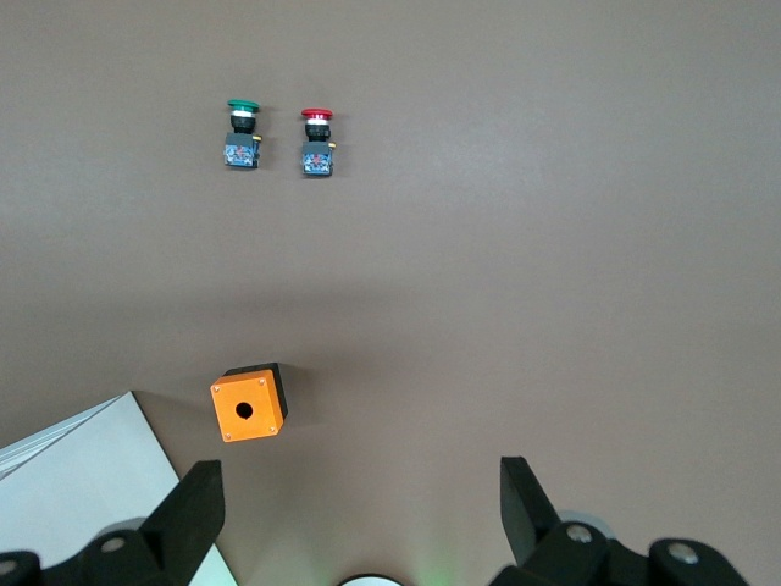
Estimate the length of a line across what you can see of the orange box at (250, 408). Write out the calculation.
Real span ≈ 9.0 cm
Opposite edges: (243, 368), (255, 437)
Span in pixels = √((255 − 243)² + (437 − 368)²) = 70 px
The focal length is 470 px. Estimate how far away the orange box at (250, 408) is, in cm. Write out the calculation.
Depth = focal length × real span / span in pixels = 470 × 9.0 / 70 = 60.4 cm
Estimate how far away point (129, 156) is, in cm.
60.5
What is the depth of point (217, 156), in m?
0.605
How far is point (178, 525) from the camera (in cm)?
11.8
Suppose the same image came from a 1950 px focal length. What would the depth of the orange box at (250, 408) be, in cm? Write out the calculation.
Depth = focal length × real span / span in pixels = 1950 × 9.0 / 70 = 250.7 cm
